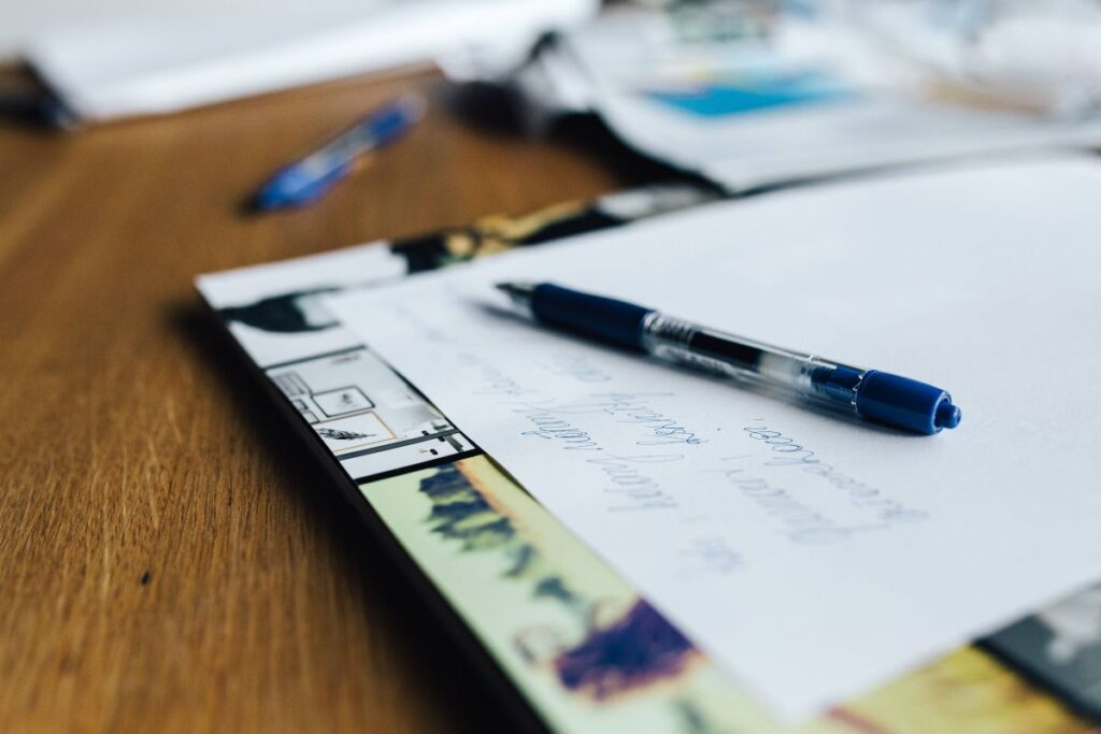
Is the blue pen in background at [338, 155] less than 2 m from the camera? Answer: yes
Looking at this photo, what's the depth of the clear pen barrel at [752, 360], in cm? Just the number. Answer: 39.3
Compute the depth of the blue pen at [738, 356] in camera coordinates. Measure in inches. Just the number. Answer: 15.6
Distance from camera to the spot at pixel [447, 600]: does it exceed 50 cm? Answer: no
